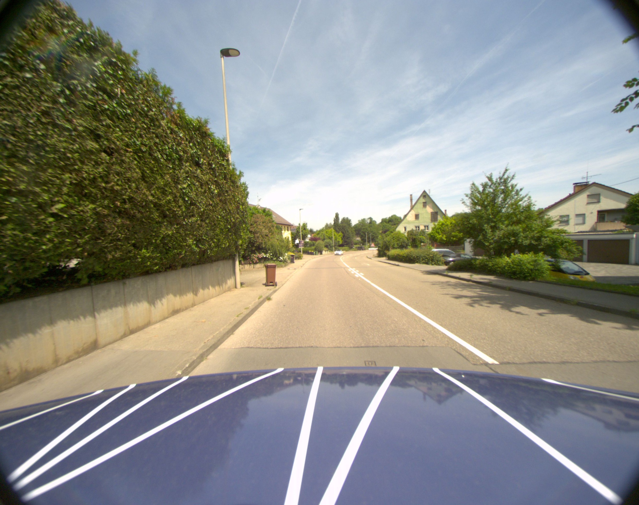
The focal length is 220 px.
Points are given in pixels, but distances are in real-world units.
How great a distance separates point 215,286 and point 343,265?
1376 cm

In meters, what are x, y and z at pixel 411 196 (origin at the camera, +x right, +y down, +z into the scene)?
(20.36, -12.97, 50.13)

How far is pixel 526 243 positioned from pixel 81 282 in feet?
48.8

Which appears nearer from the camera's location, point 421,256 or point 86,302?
point 86,302

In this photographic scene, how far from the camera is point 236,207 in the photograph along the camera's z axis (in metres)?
7.41

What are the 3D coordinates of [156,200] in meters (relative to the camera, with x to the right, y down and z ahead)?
(-2.85, -0.95, 3.90)

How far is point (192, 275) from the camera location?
18.5 feet

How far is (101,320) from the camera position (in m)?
3.30

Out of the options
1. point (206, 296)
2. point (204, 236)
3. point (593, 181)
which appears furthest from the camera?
point (593, 181)

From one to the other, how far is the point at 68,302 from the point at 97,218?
114 centimetres

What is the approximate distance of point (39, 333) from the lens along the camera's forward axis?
2.58 metres

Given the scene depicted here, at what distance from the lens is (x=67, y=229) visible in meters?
2.60

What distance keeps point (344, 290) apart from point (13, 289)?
713 centimetres

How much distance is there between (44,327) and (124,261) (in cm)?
115

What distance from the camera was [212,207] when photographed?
568 cm

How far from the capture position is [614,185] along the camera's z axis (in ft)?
97.3

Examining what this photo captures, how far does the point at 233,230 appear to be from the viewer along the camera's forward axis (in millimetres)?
7405

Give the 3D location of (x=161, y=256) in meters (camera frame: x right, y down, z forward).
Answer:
(-3.07, 0.04, 4.33)

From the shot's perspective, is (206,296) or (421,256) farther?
(421,256)

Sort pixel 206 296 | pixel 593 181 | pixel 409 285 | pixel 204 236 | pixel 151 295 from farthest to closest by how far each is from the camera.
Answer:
pixel 593 181, pixel 409 285, pixel 206 296, pixel 204 236, pixel 151 295

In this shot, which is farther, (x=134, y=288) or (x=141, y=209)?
(x=134, y=288)

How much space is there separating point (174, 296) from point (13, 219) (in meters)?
3.13

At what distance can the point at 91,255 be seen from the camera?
295 cm
